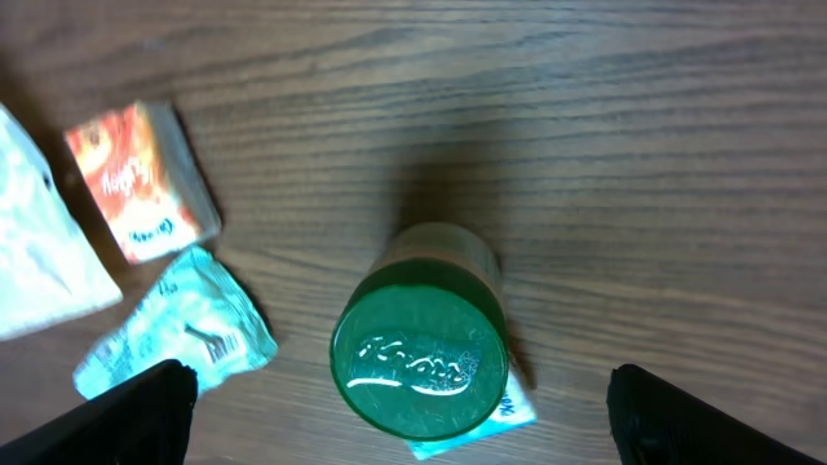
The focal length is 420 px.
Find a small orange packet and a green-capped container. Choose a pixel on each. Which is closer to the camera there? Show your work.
Small orange packet: at (131, 150), depth ≈ 20.7 cm
Green-capped container: at (420, 336), depth ≈ 13.4 cm
Depths: 13.4 < 20.7
Closer: green-capped container
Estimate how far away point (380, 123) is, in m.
0.21
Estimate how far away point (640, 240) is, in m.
0.21
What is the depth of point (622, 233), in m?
0.21
